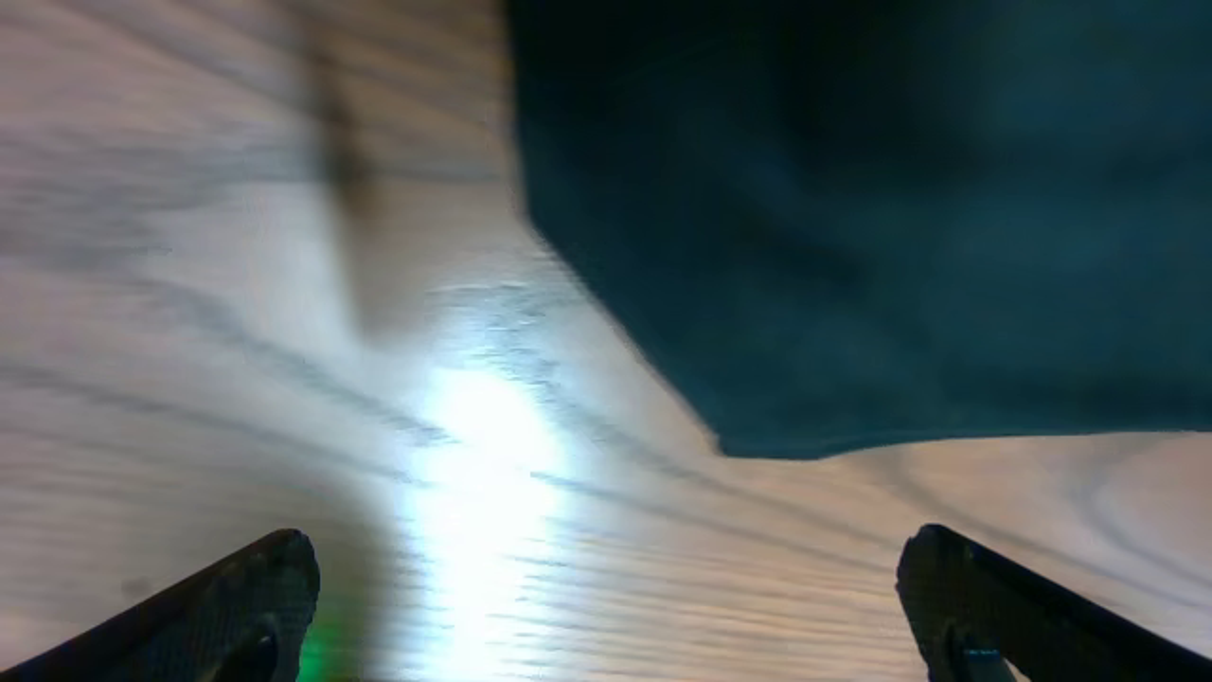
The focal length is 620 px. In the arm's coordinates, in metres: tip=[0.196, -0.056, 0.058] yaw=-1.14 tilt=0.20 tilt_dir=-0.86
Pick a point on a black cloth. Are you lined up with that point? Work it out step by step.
Black cloth: at (868, 196)
Going straight down, the gripper lands at: (553, 364)
Error right in the image ~ 0.081 m
Error up in the image ~ 0.043 m
Image right, in the arm's axes = (cos(yaw), sin(yaw)) = (cos(-1.14), sin(-1.14)) = (0.418, -0.909)
Image up, in the arm's axes = (-sin(yaw), cos(yaw)) = (0.909, 0.418)
Move = error right * image right + error up * image up = 0.081 * (0.418, -0.909) + 0.043 * (0.909, 0.418) = (0.073, -0.056) m
Target = tip + move = (0.196, -0.056) + (0.073, -0.056) = (0.269, -0.112) m
Distance to move = sqrt(0.073**2 + (-0.056)**2) = 0.092 m
Lined up (within 0.02 m)? 0.092 >= 0.02, so no
